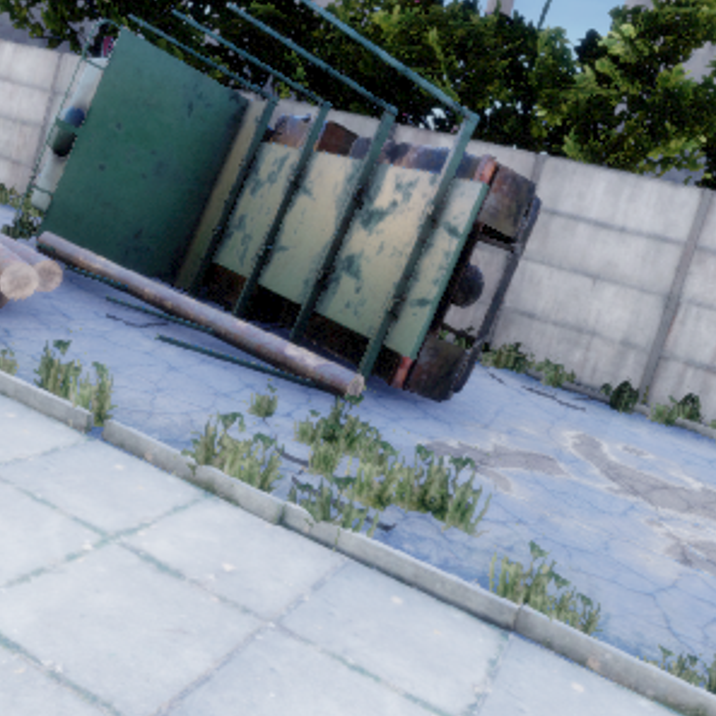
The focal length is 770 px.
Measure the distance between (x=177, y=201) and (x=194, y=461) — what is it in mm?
7882

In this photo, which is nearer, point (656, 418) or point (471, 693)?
point (471, 693)

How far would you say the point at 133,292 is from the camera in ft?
31.3

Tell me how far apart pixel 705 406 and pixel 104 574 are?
455 inches

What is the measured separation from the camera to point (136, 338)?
8.49 m

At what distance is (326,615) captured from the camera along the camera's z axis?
4.05m

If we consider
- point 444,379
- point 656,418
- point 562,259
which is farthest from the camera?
point 562,259

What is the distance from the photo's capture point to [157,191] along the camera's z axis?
11.9m

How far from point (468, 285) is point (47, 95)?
44.1 feet

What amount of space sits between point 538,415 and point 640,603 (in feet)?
16.9

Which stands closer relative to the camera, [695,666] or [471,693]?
[471,693]

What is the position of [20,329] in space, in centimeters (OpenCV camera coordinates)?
(-340, -31, 758)

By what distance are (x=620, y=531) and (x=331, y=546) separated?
3025mm

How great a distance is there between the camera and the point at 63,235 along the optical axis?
11.2 metres

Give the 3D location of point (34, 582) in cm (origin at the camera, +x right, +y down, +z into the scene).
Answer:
(-150, 103, 359)

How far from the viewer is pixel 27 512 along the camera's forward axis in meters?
4.18

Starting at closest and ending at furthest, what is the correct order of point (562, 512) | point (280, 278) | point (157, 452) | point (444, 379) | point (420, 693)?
point (420, 693)
point (157, 452)
point (562, 512)
point (444, 379)
point (280, 278)

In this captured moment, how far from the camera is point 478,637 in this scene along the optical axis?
429 cm

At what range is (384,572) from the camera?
4.68 metres

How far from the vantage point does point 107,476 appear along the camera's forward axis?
489cm

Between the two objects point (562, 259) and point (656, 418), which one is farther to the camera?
point (562, 259)

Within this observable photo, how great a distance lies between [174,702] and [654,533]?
4976 millimetres

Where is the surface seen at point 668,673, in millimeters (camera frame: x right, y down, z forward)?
(1589, 1607, 4200)
